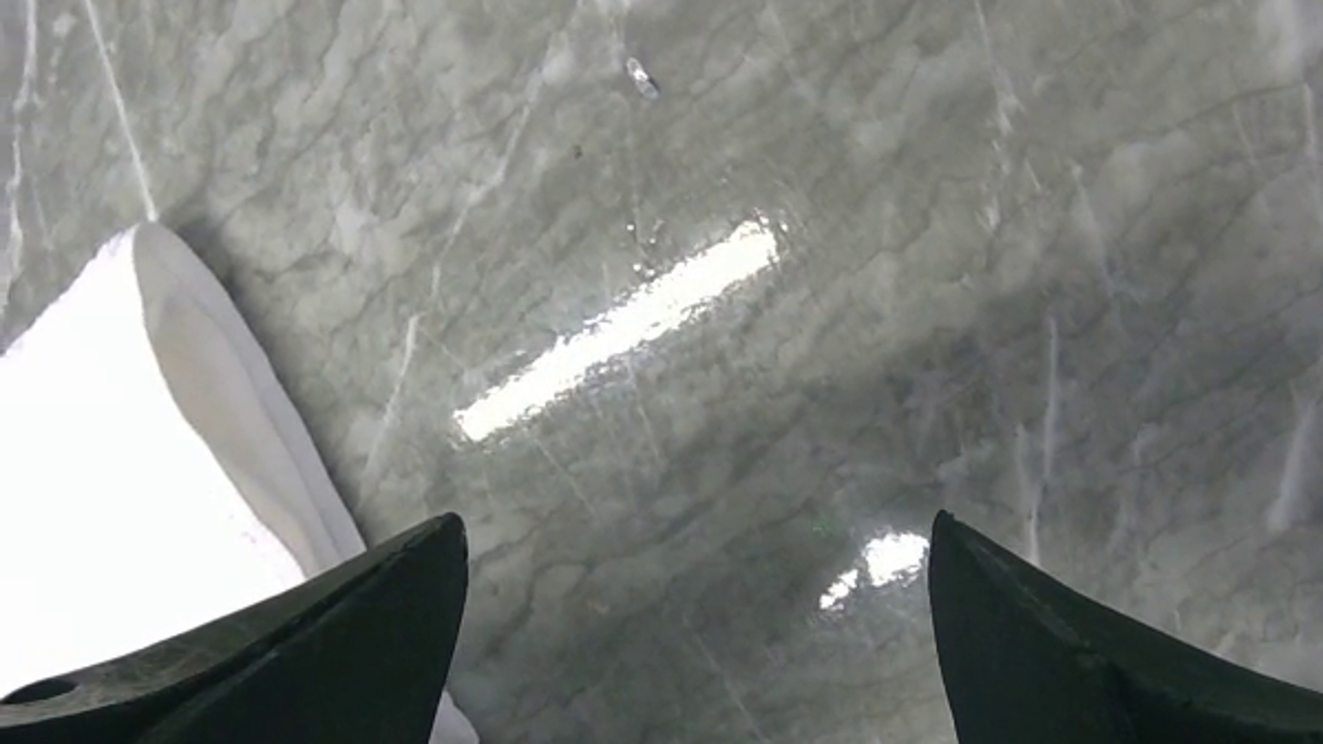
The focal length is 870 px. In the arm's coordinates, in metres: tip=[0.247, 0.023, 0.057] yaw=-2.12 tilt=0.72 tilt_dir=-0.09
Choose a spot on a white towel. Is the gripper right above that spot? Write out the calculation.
White towel: pixel (155, 438)
Where the gripper would land: (782, 465)
Offset right in the image ≈ -0.167 m
Offset up in the image ≈ -0.003 m
Image right, in the arm's axes = (cos(yaw), sin(yaw)) = (cos(-2.12), sin(-2.12)) = (-0.522, -0.853)
Image up, in the arm's axes = (-sin(yaw), cos(yaw)) = (0.853, -0.522)
Move = offset right * image right + offset up * image up = -0.167 * (-0.522, -0.853) + (-0.003) * (0.853, -0.522) = (0.085, 0.144) m
Target = tip + move = (0.247, 0.023) + (0.085, 0.144) = (0.332, 0.167) m
Distance to move = sqrt(0.085^2 + 0.144^2) = 0.167 m
Lined up (within 0.02 m)? 0.167 >= 0.02, so no
